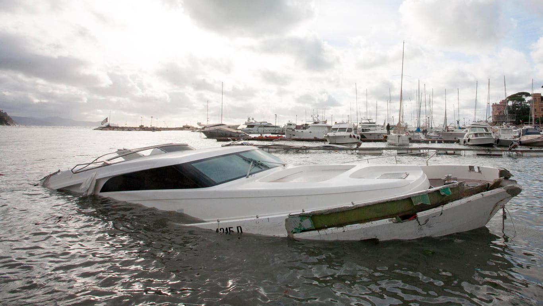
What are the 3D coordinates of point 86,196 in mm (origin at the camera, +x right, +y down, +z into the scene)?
(-4495, 1048, 7168)

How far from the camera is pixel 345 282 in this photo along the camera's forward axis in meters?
4.07

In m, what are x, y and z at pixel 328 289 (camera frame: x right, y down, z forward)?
(0.76, 1.81, 3.92)

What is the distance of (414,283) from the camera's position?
13.3ft

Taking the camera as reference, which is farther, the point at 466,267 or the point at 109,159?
the point at 109,159

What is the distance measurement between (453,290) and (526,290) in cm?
95

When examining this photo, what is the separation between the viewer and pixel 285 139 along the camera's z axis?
1705 inches

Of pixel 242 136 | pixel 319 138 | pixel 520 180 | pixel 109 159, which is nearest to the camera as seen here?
pixel 109 159

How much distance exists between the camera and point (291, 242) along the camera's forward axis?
5191mm

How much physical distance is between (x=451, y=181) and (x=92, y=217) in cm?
774

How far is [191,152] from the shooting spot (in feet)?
24.3

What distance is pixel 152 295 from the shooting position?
3777mm

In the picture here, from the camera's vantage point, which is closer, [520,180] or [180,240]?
[180,240]

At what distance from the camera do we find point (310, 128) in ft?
202

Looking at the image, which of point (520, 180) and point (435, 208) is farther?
point (520, 180)

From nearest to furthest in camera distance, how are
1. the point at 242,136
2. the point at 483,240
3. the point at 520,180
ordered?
the point at 483,240 → the point at 520,180 → the point at 242,136

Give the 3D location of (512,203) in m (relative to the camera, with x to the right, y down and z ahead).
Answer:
(6.89, 1.44, 8.44)

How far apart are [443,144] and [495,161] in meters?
28.7

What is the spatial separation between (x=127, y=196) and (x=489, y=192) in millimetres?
7133

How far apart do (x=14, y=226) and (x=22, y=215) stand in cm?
85

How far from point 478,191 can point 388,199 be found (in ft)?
5.50

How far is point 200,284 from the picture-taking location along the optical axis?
13.2 ft

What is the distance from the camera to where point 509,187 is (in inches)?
193
